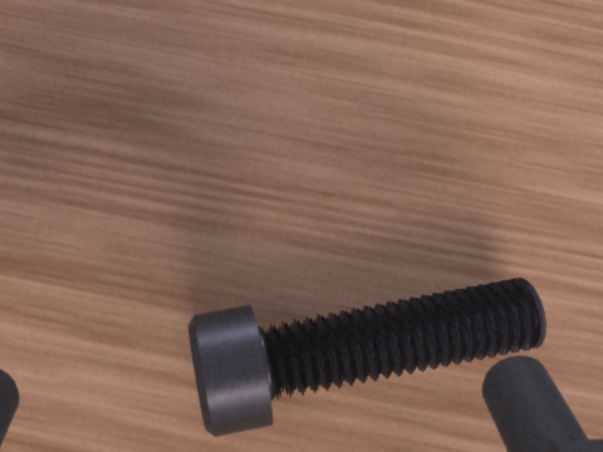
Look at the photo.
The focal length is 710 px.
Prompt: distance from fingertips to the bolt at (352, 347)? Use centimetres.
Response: 4.1cm

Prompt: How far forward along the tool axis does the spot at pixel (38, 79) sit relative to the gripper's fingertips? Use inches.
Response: 3.9in

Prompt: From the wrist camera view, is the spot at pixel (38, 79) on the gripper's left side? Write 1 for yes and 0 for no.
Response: 1

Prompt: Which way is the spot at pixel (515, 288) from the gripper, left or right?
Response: Right

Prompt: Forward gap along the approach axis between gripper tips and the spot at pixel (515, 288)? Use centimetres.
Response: 4.0cm

